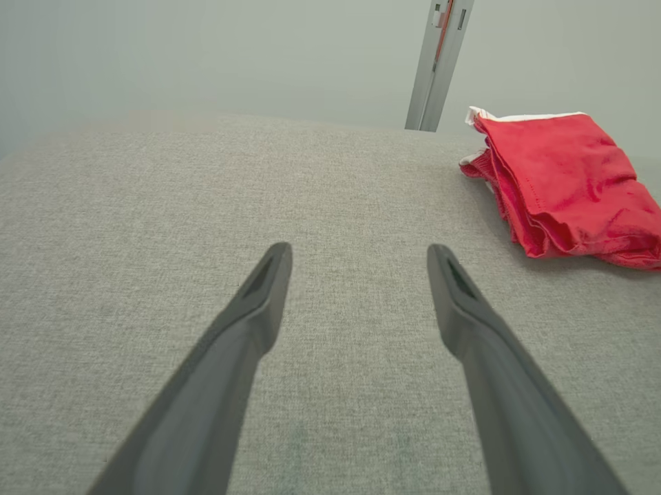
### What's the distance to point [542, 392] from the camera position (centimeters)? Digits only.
5.9

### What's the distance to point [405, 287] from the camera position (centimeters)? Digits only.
22.0

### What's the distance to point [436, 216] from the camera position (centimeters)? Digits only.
27.7

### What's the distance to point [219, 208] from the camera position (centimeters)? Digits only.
26.7

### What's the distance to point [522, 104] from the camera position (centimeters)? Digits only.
70.9

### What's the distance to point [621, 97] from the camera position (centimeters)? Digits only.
68.7

